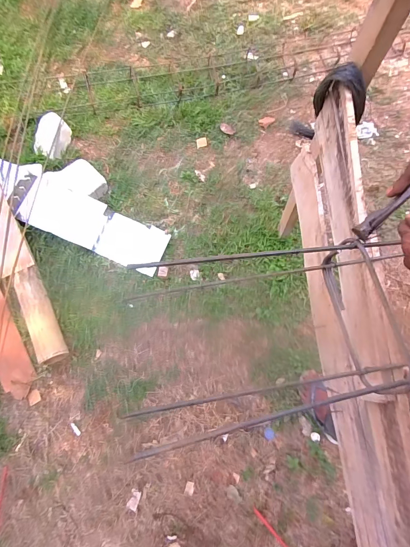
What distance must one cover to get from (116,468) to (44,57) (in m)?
1.963

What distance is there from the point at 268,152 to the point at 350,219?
1048 millimetres

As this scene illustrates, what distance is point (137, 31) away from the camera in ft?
5.700

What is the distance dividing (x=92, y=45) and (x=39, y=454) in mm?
1924

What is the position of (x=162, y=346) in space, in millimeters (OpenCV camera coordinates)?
(-161, 277, 1178)

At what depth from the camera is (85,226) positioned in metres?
1.307

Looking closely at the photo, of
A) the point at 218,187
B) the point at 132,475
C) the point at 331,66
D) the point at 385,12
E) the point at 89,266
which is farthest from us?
the point at 331,66

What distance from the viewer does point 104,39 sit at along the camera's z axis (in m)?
1.691

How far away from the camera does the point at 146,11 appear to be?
1.812 metres

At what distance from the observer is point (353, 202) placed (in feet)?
1.731

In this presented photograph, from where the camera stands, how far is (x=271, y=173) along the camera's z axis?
1452 millimetres

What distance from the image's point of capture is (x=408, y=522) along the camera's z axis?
44.0cm

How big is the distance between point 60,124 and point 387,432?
5.295 feet

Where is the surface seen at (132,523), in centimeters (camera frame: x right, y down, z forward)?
(-23.0, 79.4, 99.3)

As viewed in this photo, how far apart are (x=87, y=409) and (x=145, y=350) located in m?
0.269

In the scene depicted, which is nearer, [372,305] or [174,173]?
[372,305]

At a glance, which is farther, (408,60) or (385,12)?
(408,60)

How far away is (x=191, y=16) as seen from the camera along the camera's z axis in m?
1.783

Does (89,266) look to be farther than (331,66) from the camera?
No

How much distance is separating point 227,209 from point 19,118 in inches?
42.88

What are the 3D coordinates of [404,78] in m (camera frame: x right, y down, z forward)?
(1.061, -1.035, 1.658)

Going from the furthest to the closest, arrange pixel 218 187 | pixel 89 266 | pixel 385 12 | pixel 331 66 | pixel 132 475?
pixel 331 66 > pixel 218 187 > pixel 89 266 > pixel 132 475 > pixel 385 12

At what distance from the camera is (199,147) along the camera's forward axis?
1.505 m
